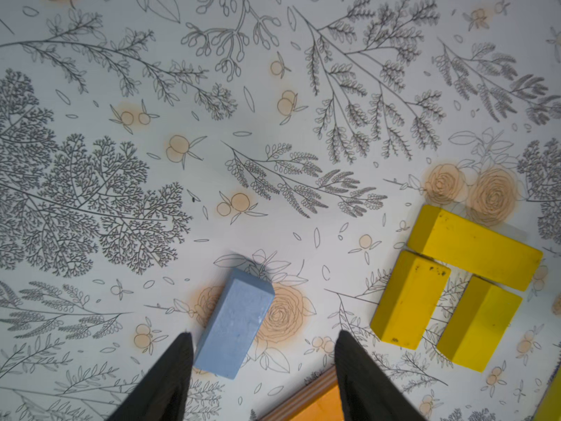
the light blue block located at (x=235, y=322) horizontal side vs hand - Left
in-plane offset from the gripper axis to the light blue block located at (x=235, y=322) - Left 1.5 cm, then down 3.6 cm
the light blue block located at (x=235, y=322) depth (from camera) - 14.6 cm
